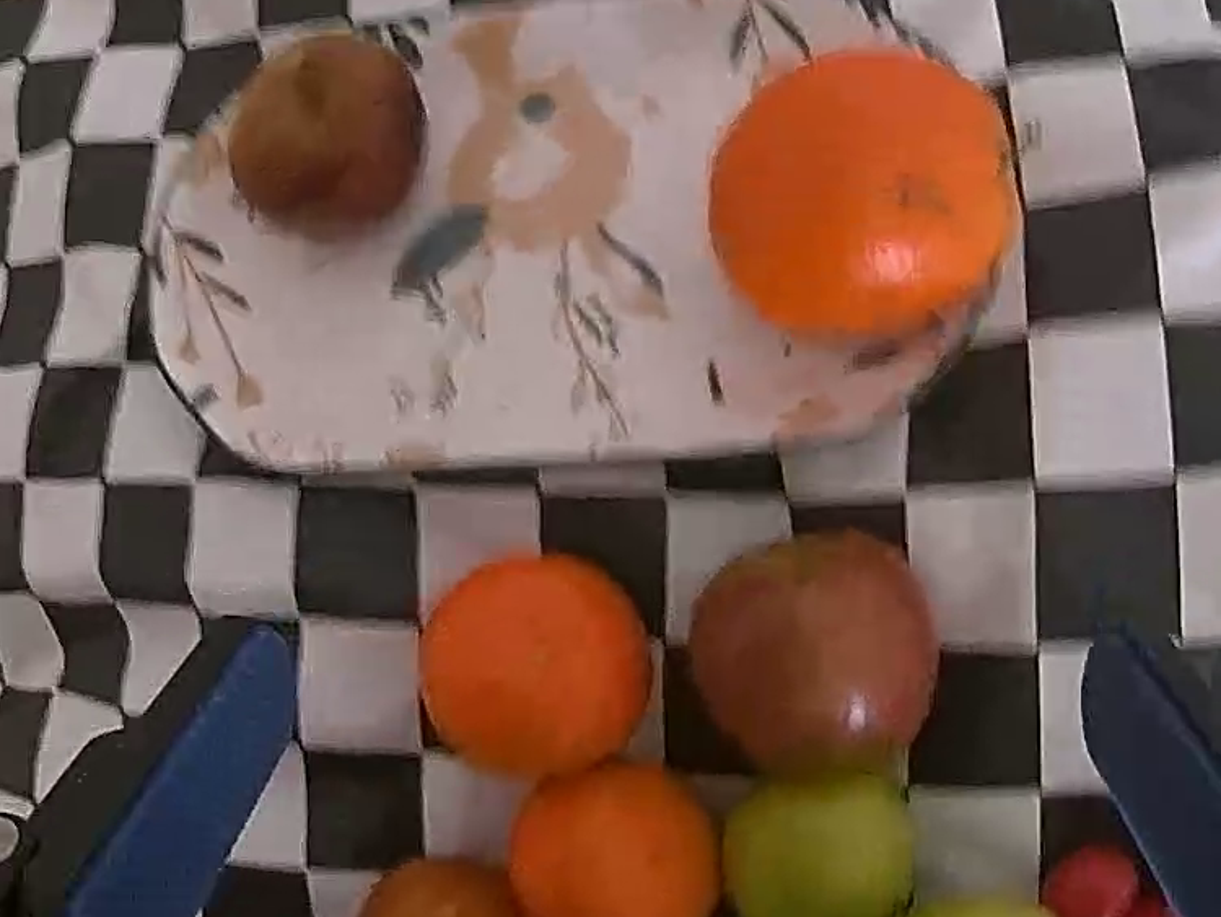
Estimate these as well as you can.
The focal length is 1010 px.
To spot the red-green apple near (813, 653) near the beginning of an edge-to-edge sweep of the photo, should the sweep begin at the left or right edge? right
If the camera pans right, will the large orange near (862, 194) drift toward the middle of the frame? yes
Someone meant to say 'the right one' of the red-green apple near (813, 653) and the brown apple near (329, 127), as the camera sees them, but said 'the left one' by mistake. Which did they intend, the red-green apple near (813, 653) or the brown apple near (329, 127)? the red-green apple
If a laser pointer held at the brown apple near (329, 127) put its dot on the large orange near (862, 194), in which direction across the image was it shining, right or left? right
